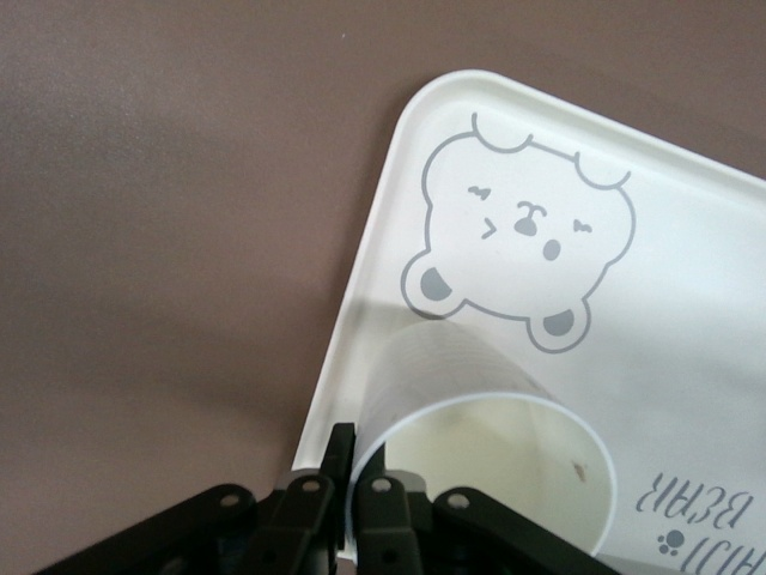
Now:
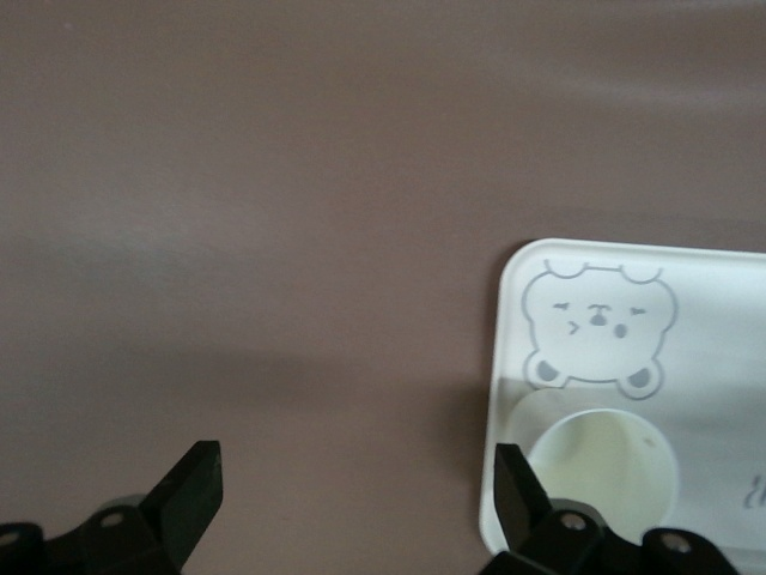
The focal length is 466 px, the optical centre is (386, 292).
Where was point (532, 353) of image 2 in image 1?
[419, 254]
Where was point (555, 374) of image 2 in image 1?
[446, 292]
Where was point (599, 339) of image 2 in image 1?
[519, 255]
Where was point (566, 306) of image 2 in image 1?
[486, 193]
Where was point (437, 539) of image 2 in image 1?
hidden
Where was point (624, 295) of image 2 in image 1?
[570, 198]
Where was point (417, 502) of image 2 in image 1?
[199, 443]
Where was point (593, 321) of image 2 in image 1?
[517, 226]
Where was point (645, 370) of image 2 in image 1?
[569, 313]
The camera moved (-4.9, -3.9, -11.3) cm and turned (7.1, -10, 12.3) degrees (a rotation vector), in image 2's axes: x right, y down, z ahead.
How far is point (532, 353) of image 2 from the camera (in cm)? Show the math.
In image 1: (419, 254)
Lens distortion: small
Without the rotation = (419, 254) rotated by (-7.1, 10, -12.3) degrees = (499, 296)
Parallax in y = 296 − 353 = -57 px
Pixels from centre = 296 − 292 = 4 px
Depth = (focal length × move down − pixels from centre × move ahead) ÷ parallax = (466 × (-3.9) − 4 × (-11.3)) ÷ (-57) = (-1817.4 − (-45.2)) ÷ (-57) = -1772.2 ÷ (-57) = 31.1 cm
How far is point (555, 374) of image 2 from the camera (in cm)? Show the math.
In image 1: (446, 292)
Lens distortion: small
Without the rotation = (446, 292) rotated by (-7.1, 10, -12.3) degrees = (536, 328)
Parallax in y = 328 − 374 = -46 px
Pixels from centre = 328 − 292 = 36 px
Depth = (focal length × move down − pixels from centre × move ahead) ÷ parallax = (466 × (-3.9) − 36 × (-11.3)) ÷ (-46) = (-1817.4 − (-406.8)) ÷ (-46) = -1410.6 ÷ (-46) = 30.7 cm
